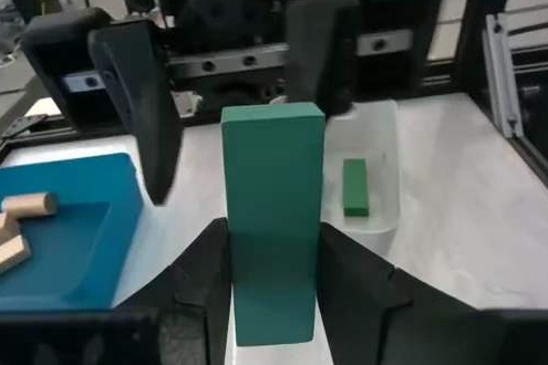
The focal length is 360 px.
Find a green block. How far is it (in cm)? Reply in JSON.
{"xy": [272, 133], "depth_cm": 8.6}
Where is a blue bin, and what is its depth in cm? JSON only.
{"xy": [58, 270], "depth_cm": 39.3}
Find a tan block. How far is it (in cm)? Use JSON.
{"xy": [4, 258], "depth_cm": 39.7}
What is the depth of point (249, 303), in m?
0.108
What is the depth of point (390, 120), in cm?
37.7
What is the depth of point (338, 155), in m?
0.442
